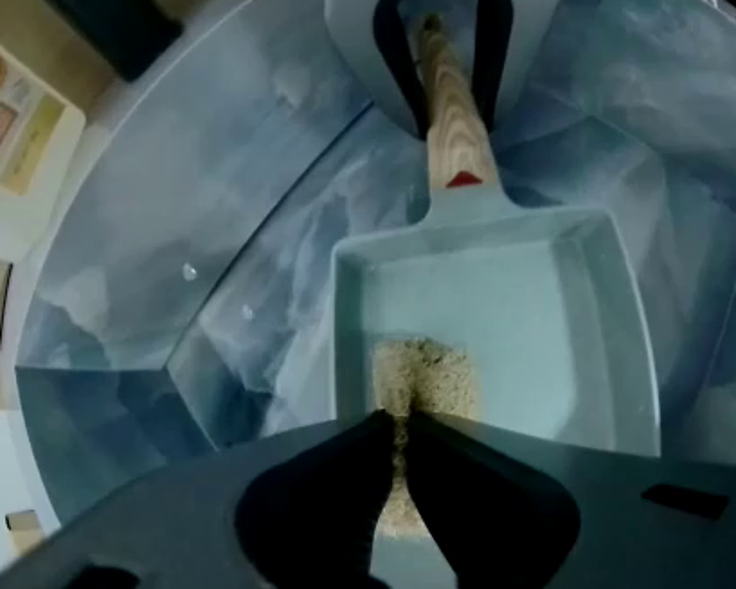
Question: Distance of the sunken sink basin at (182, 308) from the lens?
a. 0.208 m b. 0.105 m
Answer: a. 0.208 m

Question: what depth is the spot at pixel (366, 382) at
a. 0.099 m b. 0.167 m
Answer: b. 0.167 m

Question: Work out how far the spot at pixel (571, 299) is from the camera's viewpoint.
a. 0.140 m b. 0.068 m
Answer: a. 0.140 m

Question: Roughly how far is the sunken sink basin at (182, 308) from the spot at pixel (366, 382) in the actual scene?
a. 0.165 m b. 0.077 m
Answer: a. 0.165 m

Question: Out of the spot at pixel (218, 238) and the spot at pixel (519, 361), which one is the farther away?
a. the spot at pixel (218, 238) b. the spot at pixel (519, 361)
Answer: a. the spot at pixel (218, 238)

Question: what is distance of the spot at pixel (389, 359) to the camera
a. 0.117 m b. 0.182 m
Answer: a. 0.117 m

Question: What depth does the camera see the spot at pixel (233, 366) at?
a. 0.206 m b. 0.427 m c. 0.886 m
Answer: a. 0.206 m

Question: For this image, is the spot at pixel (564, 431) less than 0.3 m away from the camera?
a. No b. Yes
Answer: b. Yes

